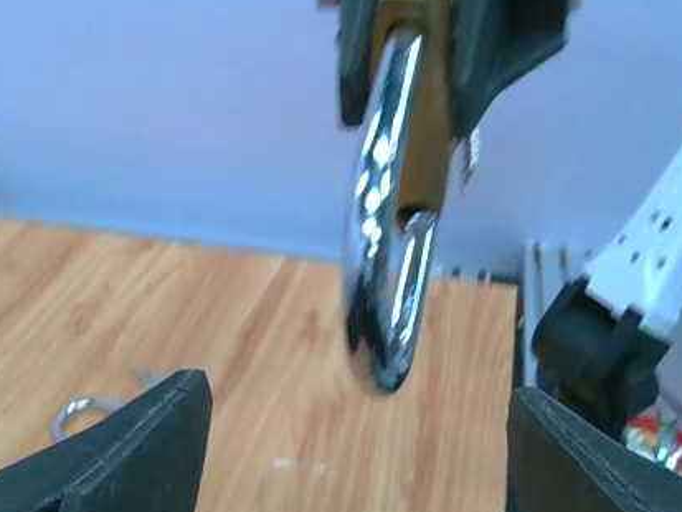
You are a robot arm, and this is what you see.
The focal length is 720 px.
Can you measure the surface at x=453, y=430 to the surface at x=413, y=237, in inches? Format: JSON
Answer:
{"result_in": 19.1}
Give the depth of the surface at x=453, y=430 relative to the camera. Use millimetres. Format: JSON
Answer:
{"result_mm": 595}
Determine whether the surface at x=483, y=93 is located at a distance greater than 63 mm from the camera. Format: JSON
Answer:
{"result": true}
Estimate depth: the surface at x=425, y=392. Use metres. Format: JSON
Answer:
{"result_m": 0.632}
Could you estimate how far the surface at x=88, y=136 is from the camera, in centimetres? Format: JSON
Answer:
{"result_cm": 88.1}
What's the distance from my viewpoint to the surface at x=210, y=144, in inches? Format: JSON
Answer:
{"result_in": 33.8}
